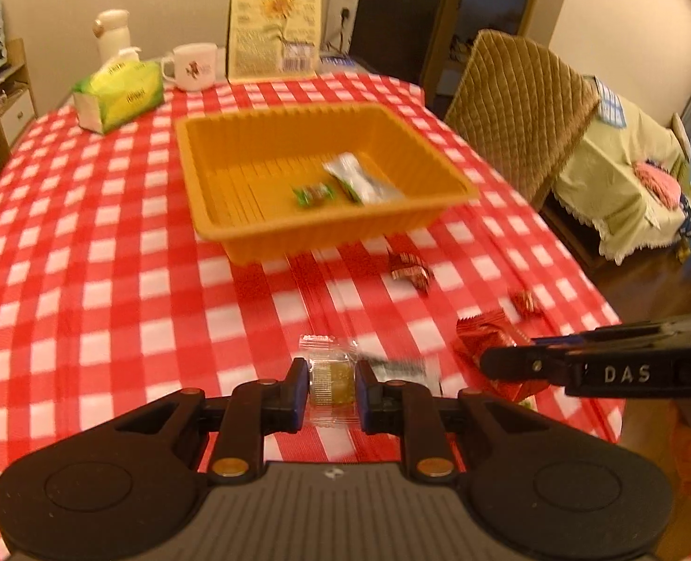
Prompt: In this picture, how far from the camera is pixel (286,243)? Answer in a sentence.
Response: Along the camera's viewing axis, pixel (286,243) is 29.6 centimetres out.

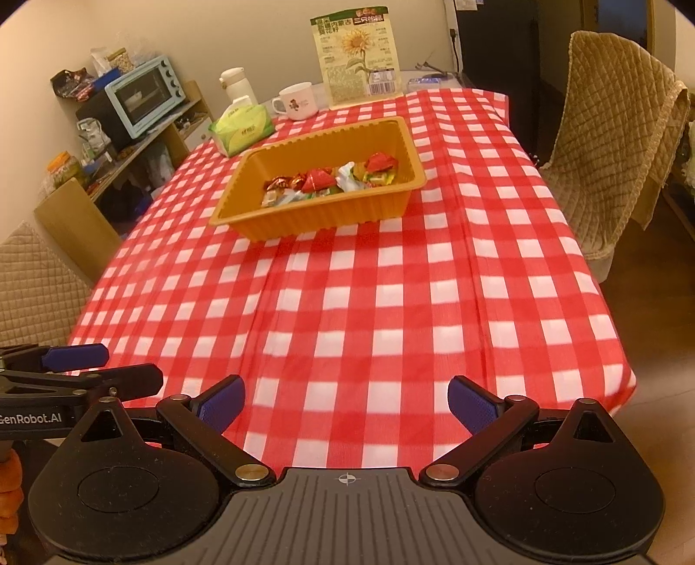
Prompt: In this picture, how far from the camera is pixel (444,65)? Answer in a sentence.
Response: Along the camera's viewing axis, pixel (444,65) is 111.0 centimetres out.

